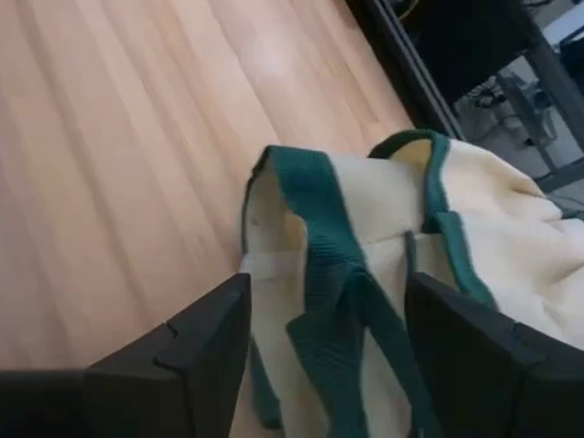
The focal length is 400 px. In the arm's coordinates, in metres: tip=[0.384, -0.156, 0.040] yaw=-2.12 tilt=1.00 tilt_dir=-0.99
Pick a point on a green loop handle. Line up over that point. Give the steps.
Green loop handle: pixel (326, 280)
Spot straight below the gripper: (310, 298)
Gap right in the picture ≈ 0.004 m
Gap up in the picture ≈ 0.006 m
Picture right, in the arm's axes = (cos(yaw), sin(yaw)) = (cos(-2.12), sin(-2.12)) = (-0.522, -0.853)
Picture up, in the arm's axes = (-sin(yaw), cos(yaw)) = (0.853, -0.522)
Move = gap right * picture right + gap up * picture up = 0.004 * (-0.522, -0.853) + 0.006 * (0.853, -0.522) = (0.003, -0.007) m
Goal = tip + move = (0.384, -0.156) + (0.003, -0.007) = (0.387, -0.163) m
Distance to move = sqrt(0.003^2 + (-0.007)^2) = 0.008 m
Lined up to begin with (within 0.02 m)? 0.008 < 0.02, so yes
